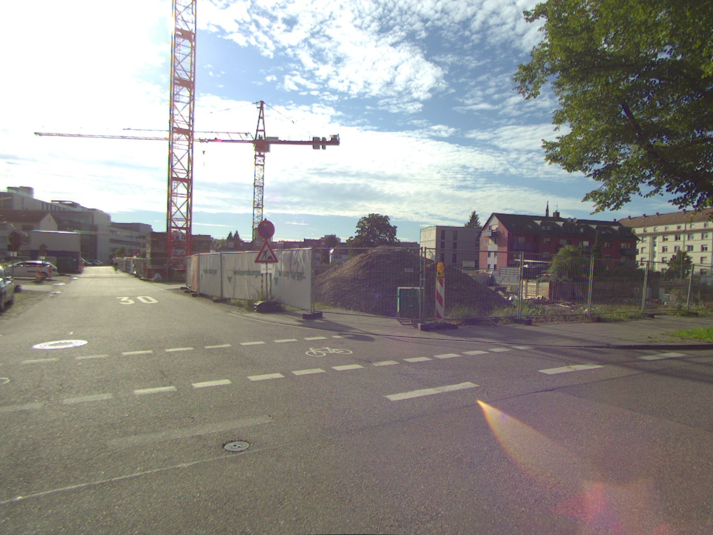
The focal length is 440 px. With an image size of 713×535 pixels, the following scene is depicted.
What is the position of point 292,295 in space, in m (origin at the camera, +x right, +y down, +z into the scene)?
(-2.05, 0.87, 13.93)

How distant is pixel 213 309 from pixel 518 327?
9.31 m

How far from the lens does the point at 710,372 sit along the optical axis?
7233mm

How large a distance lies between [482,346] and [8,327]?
1089 centimetres

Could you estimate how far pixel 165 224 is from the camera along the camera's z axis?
1681 inches

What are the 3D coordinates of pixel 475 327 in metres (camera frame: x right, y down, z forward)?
(3.01, 1.46, 11.13)

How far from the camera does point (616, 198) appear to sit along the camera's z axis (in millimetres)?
17298

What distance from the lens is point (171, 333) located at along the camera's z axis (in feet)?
31.2

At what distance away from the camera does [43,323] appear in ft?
36.1

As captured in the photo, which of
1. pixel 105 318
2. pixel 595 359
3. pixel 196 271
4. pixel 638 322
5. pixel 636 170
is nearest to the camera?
pixel 595 359

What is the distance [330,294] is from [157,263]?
90.7 feet

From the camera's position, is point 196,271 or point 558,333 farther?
point 196,271

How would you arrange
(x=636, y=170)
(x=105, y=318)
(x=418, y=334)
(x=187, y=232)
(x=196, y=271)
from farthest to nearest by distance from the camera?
1. (x=187, y=232)
2. (x=196, y=271)
3. (x=636, y=170)
4. (x=105, y=318)
5. (x=418, y=334)

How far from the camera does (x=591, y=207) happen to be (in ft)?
58.7

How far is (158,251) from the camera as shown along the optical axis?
40721mm

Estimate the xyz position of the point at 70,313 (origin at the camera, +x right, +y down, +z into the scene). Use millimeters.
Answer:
(-8558, 1319, 13075)

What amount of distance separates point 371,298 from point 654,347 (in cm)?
982

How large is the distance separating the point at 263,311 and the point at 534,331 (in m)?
8.03

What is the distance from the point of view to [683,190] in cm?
1395

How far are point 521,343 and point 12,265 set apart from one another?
140ft

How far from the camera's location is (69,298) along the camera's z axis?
17.8 meters

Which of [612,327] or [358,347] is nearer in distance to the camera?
[358,347]

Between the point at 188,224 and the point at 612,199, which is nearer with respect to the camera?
the point at 612,199
